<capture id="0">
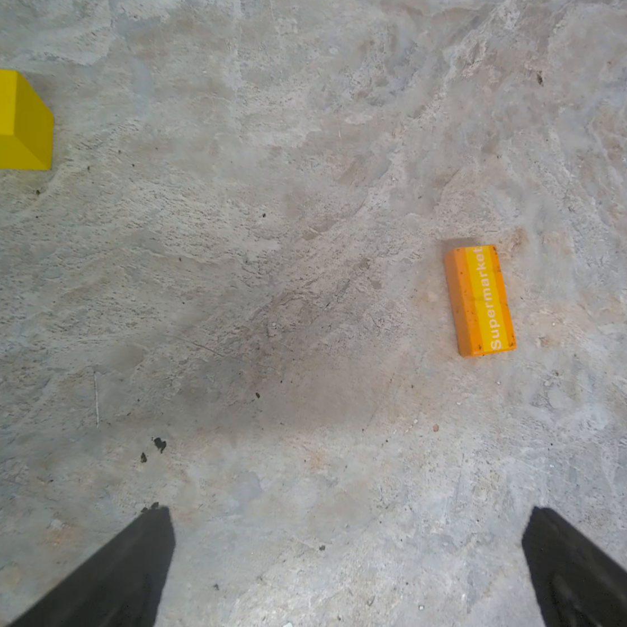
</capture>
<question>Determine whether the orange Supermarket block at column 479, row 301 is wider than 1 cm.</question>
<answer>Yes</answer>
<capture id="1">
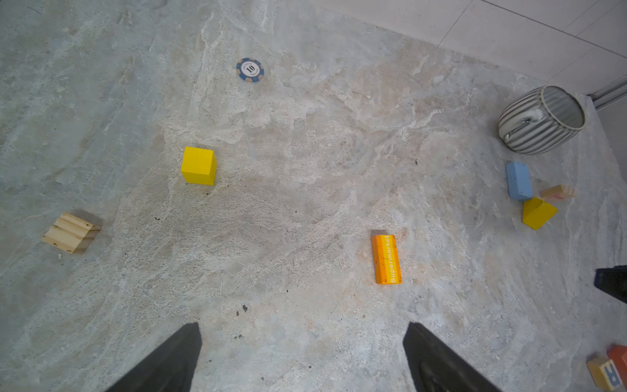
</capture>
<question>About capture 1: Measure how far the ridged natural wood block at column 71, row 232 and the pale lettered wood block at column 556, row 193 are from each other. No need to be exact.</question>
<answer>68 cm</answer>
